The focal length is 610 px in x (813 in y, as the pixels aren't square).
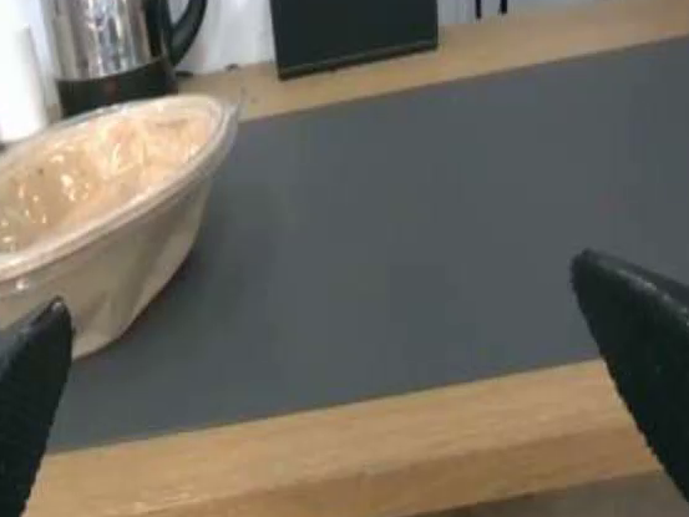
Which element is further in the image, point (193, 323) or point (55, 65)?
point (55, 65)

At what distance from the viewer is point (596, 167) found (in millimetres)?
419

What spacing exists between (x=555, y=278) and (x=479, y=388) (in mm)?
85

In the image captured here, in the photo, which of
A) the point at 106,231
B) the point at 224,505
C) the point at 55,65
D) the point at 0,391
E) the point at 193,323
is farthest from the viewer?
the point at 55,65

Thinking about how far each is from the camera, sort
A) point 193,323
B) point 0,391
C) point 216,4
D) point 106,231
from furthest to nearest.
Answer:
point 216,4, point 193,323, point 106,231, point 0,391

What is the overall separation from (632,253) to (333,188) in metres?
0.196

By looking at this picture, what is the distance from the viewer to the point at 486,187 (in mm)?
415

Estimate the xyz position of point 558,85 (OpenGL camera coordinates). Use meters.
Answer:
(0.191, 0.118, -0.574)

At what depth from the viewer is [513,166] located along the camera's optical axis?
440mm

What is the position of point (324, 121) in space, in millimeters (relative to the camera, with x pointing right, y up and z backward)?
(-21, 97, -579)

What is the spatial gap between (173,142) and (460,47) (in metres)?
0.448

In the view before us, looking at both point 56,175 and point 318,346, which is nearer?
point 318,346

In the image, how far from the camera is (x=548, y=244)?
1.141 ft

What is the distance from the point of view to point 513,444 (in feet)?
0.762

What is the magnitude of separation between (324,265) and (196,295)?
7.5 centimetres

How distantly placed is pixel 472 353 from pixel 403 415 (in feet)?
0.151

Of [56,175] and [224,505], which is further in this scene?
[56,175]

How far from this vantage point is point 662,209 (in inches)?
14.33

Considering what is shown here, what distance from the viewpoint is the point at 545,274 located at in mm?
323

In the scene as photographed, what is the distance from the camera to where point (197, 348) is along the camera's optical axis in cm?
30.3

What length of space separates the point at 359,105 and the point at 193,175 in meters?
0.339

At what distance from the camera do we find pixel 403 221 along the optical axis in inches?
15.40

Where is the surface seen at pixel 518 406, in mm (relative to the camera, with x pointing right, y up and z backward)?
(67, -43, -247)
